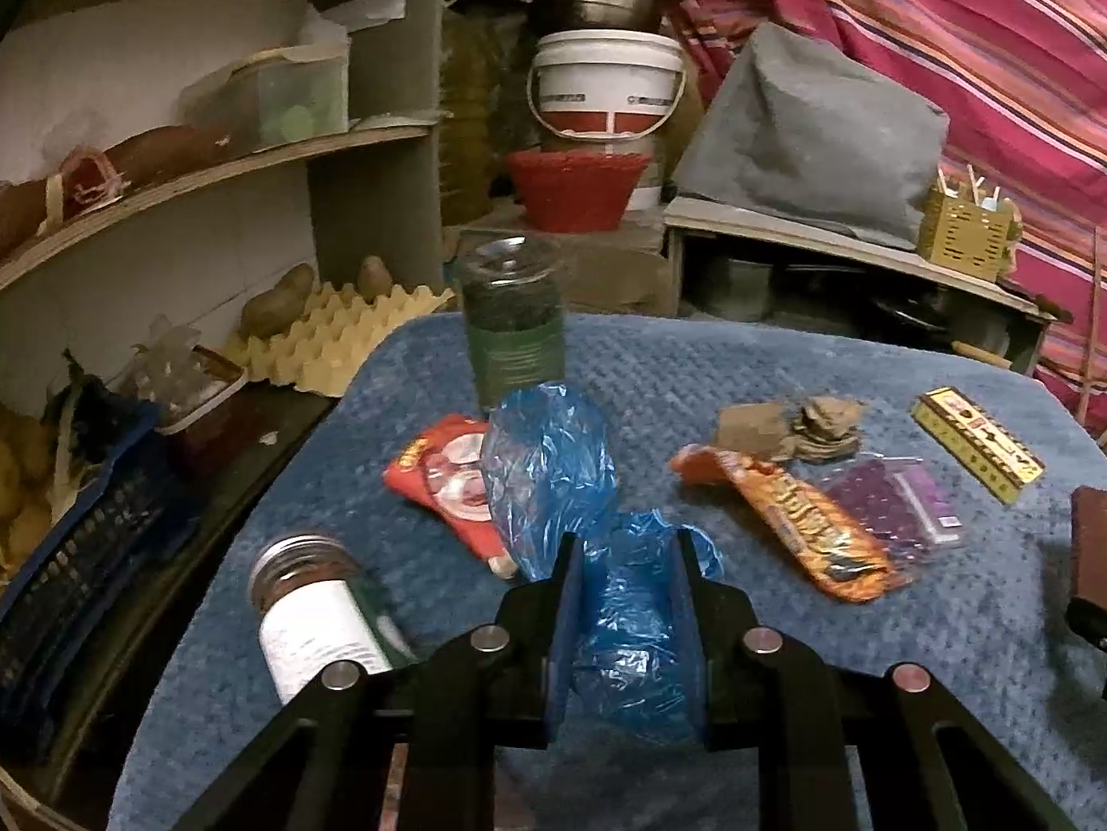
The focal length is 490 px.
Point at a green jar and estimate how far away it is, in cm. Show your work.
Pixel: (514, 319)
Endpoints: (465, 329), (563, 311)
Span in the image = sqrt((563 - 465)^2 + (329 - 311)^2) = 100 px
Physical span: about 5.2 cm
Distance from the camera = focal length * physical span / span in the image = 490 * 5.2 / 100 = 25.5 cm
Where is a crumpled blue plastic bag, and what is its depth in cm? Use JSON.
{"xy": [545, 462], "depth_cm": 15.0}
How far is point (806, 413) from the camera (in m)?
0.31
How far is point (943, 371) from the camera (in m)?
0.42
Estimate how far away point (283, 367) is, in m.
0.51
